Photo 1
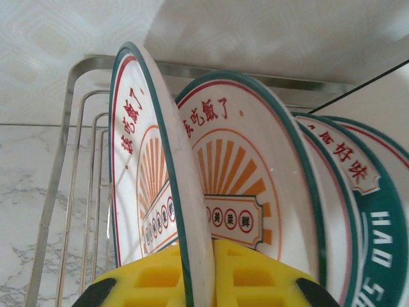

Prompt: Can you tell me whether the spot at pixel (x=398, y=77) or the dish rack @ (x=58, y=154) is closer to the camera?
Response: dish rack @ (x=58, y=154)

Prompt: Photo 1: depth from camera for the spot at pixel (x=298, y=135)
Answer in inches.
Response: 3.7

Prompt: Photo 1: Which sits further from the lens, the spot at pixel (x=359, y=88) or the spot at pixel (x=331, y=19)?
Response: spot at pixel (x=359, y=88)

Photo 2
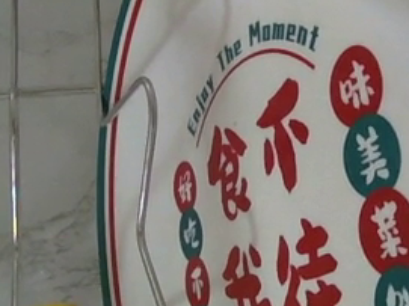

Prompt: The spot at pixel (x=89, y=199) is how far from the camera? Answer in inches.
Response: 9.5

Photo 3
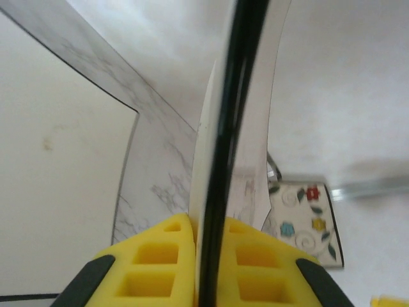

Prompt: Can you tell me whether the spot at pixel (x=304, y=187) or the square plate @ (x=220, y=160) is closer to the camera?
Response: square plate @ (x=220, y=160)

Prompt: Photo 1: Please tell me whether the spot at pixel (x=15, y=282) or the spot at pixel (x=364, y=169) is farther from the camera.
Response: spot at pixel (x=15, y=282)

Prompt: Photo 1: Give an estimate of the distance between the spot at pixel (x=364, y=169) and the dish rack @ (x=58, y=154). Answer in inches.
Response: 7.7

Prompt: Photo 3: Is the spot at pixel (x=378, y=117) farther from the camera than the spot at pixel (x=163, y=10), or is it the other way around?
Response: spot at pixel (x=378, y=117)

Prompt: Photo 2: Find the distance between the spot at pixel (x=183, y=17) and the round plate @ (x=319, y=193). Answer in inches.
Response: 2.8

